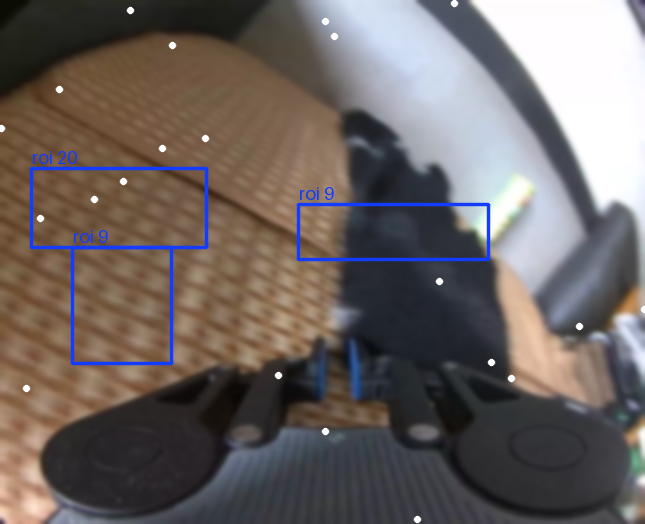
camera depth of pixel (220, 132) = 21.8 cm
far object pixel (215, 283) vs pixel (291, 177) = Pixel (291, 177)
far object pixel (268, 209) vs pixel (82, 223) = Pixel (268, 209)
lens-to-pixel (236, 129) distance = 23.7 cm
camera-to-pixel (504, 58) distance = 47.1 cm
